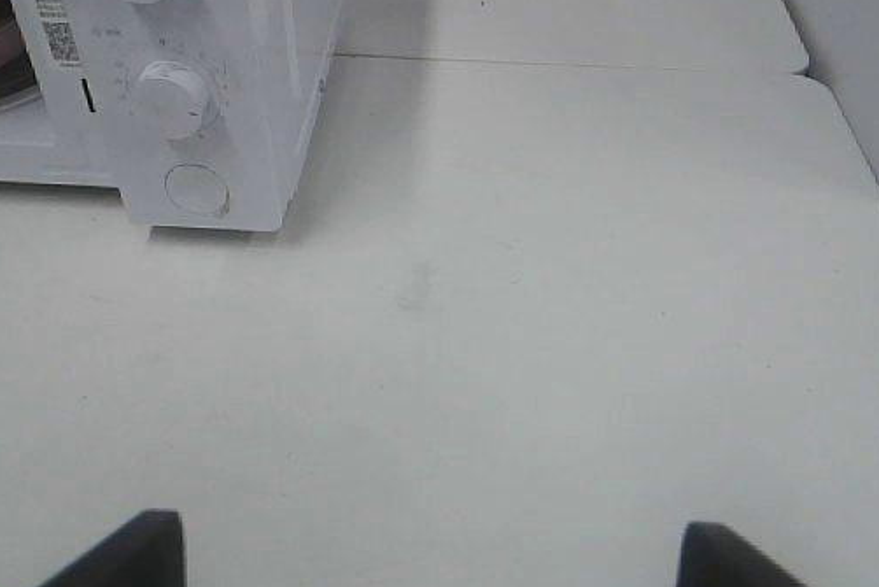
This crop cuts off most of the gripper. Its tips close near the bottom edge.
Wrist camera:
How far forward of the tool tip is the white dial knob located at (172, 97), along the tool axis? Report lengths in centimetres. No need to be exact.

approximately 36 cm

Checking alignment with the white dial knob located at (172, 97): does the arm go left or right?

left

